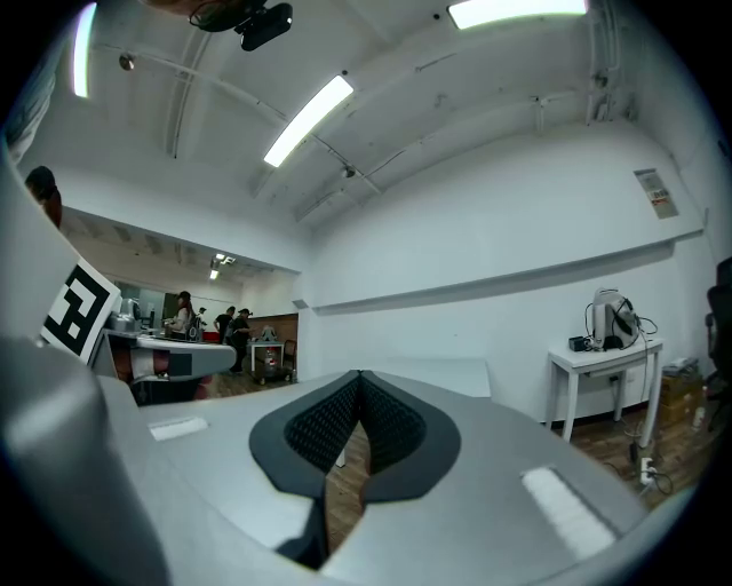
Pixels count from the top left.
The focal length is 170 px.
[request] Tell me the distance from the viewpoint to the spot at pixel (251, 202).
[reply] approximately 2.234 m
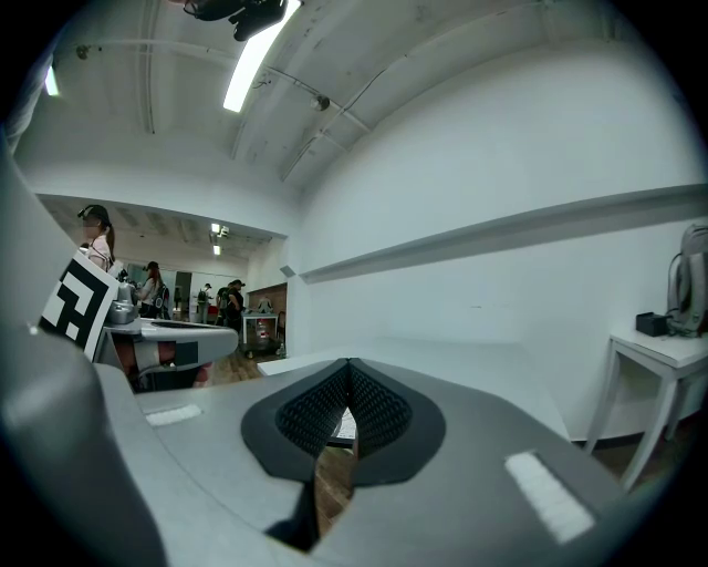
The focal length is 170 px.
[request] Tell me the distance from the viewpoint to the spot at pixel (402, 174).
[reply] approximately 1.194 m
